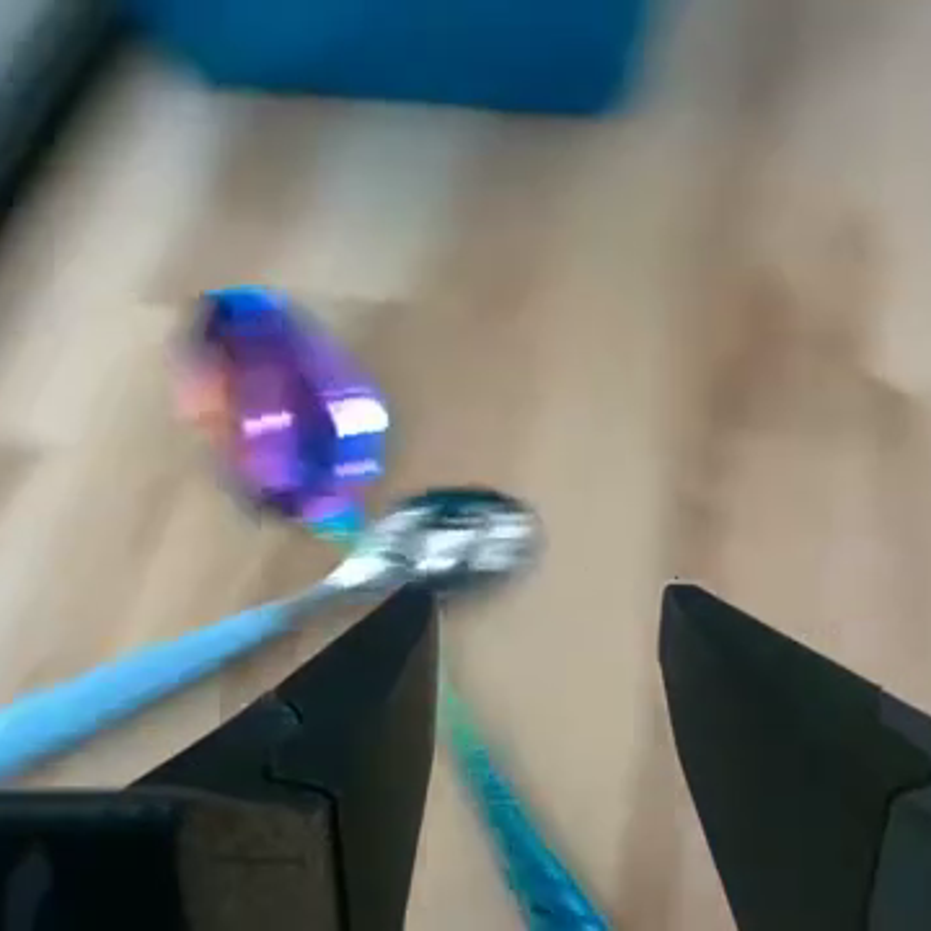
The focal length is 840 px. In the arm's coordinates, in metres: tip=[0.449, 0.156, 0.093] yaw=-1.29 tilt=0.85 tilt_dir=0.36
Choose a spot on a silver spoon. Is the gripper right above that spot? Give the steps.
Silver spoon: at (453, 541)
Spot straight below the gripper: (560, 752)
Error right in the picture ≈ -0.025 m
Error up in the picture ≈ 0.051 m
Picture right, in the arm's axes = (cos(yaw), sin(yaw)) = (cos(-1.29), sin(-1.29)) = (0.277, -0.961)
Picture up, in the arm's axes = (-sin(yaw), cos(yaw)) = (0.961, 0.277)
Move = error right × picture right + error up × picture up = -0.025 × (0.277, -0.961) + 0.051 × (0.961, 0.277) = (0.042, 0.038) m
Goal = tip + move = (0.449, 0.156) + (0.042, 0.038) = (0.491, 0.194) m
Distance to move = √(0.042² + 0.038²) = 0.057 m
Lined up (within 0.02 m)? 0.057 ≥ 0.02, so no
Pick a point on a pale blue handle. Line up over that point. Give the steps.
Pale blue handle: at (50, 720)
Spot straight below the gripper: (560, 752)
Error right in the picture ≈ -0.121 m
Error up in the picture ≈ 0.007 m
Picture right, in the arm's axes = (cos(yaw), sin(yaw)) = (cos(-1.29), sin(-1.29)) = (0.277, -0.961)
Picture up, in the arm's axes = (-sin(yaw), cos(yaw)) = (0.961, 0.277)
Move = error right × picture right + error up × picture up = -0.121 × (0.277, -0.961) + 0.007 × (0.961, 0.277) = (-0.027, 0.118) m
Goal = tip + move = (0.449, 0.156) + (-0.027, 0.118) = (0.422, 0.274) m
Distance to move = √((-0.027)² + 0.118²) = 0.121 m
Already lined up (within 0.02 m)? 0.121 ≥ 0.02, so no
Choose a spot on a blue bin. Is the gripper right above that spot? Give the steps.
Blue bin: at (534, 55)
Spot straight below the gripper: (560, 752)
Error right in the picture ≈ 0.002 m
Error up in the picture ≈ 0.200 m
Picture right, in the arm's axes = (cos(yaw), sin(yaw)) = (cos(-1.29), sin(-1.29)) = (0.277, -0.961)
Picture up, in the arm's axes = (-sin(yaw), cos(yaw)) = (0.961, 0.277)
Move = error right × picture right + error up × picture up = 0.002 × (0.277, -0.961) + 0.200 × (0.961, 0.277) = (0.193, 0.053) m
Goal = tip + move = (0.449, 0.156) + (0.193, 0.053) = (0.642, 0.209) m
Distance to move = √(0.193² + 0.053²) = 0.200 m
Lined up (within 0.02 m)? 0.200 ≥ 0.02, so no
